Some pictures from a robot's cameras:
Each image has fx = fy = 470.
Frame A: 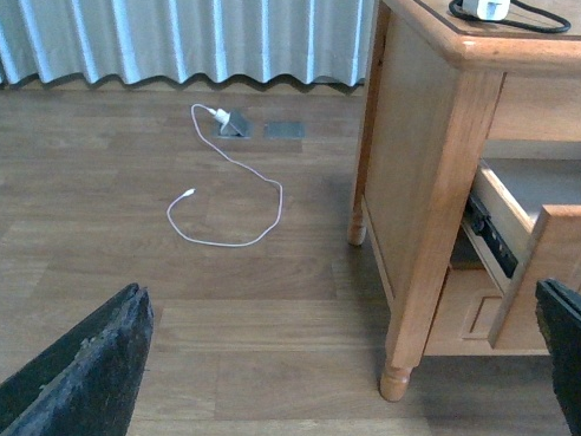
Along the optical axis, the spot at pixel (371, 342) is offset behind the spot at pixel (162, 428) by 13cm.
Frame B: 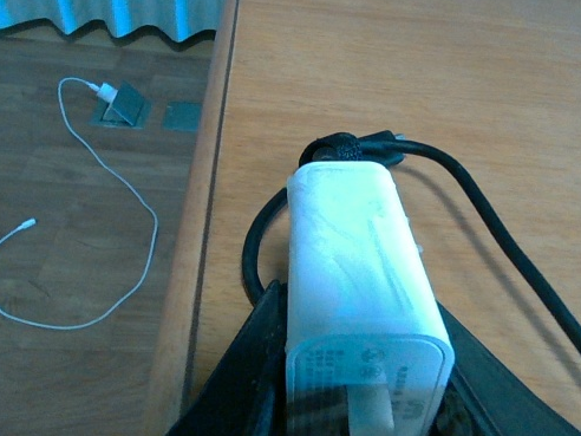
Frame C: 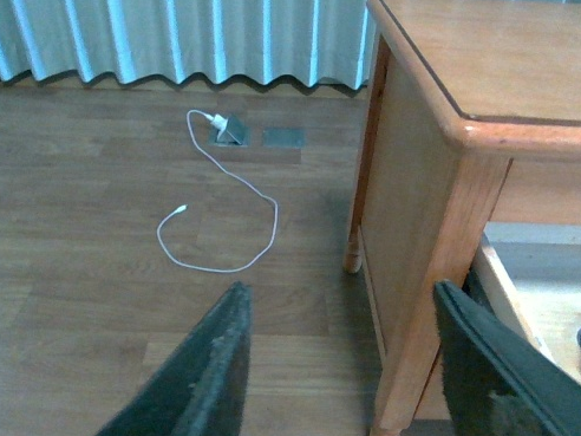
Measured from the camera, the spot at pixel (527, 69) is 41cm away.
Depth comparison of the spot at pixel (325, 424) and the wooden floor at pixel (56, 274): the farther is the wooden floor at pixel (56, 274).
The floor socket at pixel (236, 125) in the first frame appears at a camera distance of 146cm.
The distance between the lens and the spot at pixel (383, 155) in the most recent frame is 65cm.
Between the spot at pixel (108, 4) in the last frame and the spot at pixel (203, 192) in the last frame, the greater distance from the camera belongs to the spot at pixel (108, 4) in the last frame.
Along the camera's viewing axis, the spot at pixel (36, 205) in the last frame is 110cm out.
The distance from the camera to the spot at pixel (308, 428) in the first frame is 64cm.
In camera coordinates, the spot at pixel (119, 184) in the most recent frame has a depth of 118cm.
